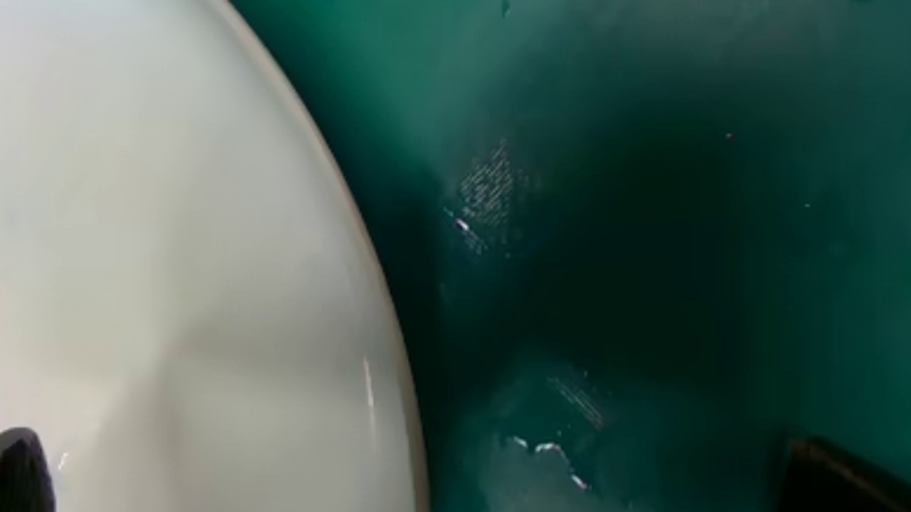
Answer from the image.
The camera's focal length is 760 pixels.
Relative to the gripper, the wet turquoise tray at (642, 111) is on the right.
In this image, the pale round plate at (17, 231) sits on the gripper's left.
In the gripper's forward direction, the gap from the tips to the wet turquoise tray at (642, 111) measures 2 centimetres.
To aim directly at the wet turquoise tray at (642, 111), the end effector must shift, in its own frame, up.
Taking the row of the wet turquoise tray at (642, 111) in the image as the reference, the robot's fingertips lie below it.
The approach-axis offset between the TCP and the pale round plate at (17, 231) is 3 centimetres.
